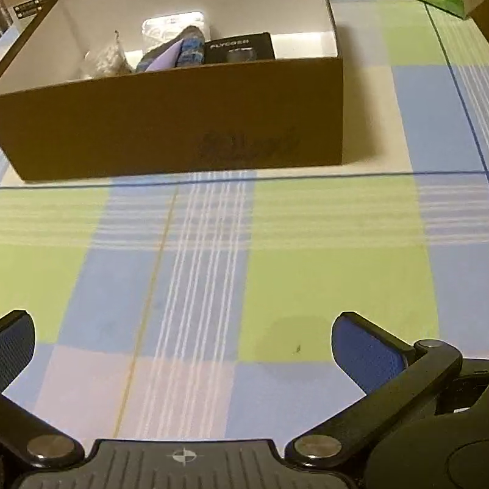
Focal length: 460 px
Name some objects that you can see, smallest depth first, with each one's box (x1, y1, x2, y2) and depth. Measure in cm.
- black small box: [204, 32, 275, 64], 47.2 cm
- clear plastic bag: [80, 32, 132, 79], 48.2 cm

